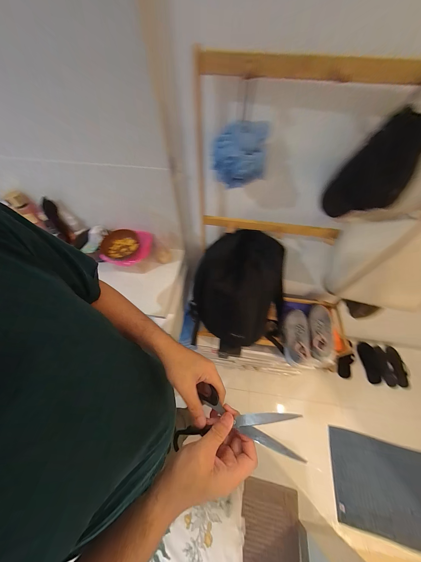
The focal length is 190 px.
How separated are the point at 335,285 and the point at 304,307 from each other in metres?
0.317

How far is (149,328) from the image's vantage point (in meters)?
0.361

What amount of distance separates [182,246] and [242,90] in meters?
0.499

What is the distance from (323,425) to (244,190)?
1.454 metres

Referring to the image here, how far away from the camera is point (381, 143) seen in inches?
14.78

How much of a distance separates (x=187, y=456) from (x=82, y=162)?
722 millimetres

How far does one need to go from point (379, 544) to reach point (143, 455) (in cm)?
151.0

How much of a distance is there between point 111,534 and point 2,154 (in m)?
0.875

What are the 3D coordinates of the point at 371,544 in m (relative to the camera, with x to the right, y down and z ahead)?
(0.803, 1.313, 0.941)

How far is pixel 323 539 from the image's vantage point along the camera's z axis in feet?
2.841

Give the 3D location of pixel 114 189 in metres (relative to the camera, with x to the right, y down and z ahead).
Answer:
(-0.303, -0.288, 0.597)

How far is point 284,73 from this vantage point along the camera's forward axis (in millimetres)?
345

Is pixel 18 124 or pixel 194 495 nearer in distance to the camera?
pixel 194 495

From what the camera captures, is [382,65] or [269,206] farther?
[269,206]

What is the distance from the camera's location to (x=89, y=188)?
1.986 ft

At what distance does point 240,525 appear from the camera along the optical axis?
0.615m

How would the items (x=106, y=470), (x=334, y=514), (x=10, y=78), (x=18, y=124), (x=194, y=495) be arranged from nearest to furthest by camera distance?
(x=194, y=495) → (x=106, y=470) → (x=10, y=78) → (x=18, y=124) → (x=334, y=514)

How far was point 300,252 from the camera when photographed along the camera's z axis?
30.02 inches

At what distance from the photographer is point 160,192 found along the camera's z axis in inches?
23.63

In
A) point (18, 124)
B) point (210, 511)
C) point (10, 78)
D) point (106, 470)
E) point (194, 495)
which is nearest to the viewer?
point (194, 495)

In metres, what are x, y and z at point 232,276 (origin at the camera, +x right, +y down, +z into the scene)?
(0.076, -0.014, 0.646)

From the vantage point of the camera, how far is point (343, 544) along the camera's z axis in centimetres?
83.0

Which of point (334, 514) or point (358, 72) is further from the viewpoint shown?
point (334, 514)
